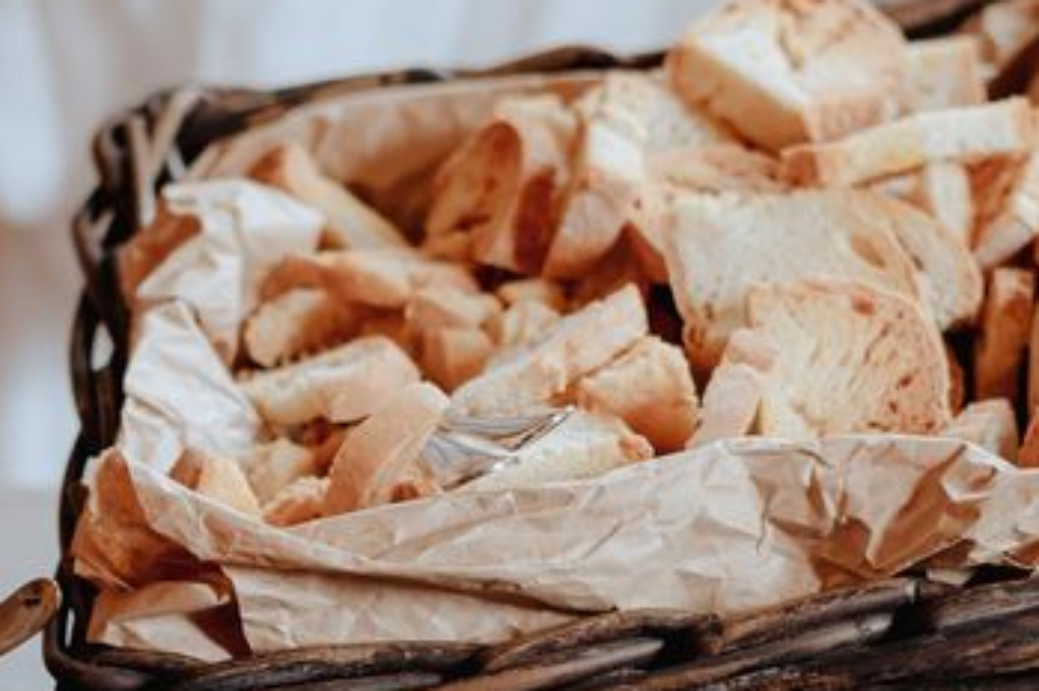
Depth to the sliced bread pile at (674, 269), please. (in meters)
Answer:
Around 1.088 m
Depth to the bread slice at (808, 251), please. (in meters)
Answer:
Around 1.097 m
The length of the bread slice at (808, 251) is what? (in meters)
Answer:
Around 0.100 m
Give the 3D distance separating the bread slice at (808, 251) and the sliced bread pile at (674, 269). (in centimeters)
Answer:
Around 4.8 cm
